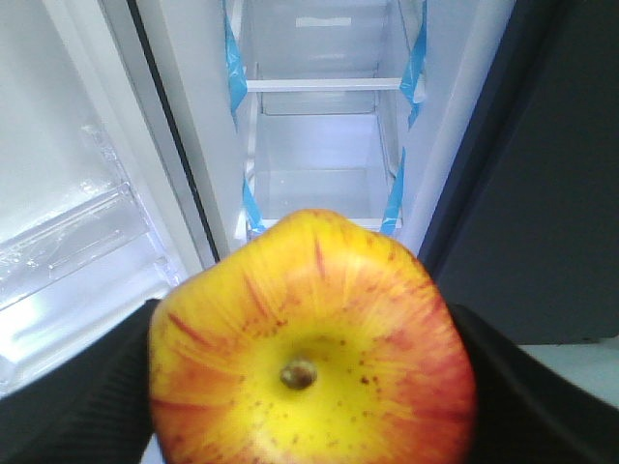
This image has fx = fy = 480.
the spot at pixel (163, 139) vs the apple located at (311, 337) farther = The spot at pixel (163, 139)
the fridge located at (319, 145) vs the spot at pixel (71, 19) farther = The fridge located at (319, 145)
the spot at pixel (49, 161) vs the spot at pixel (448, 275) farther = The spot at pixel (448, 275)
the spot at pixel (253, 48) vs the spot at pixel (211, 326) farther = The spot at pixel (253, 48)
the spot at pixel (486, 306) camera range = 946 mm
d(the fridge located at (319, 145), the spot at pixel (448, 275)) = 507 mm
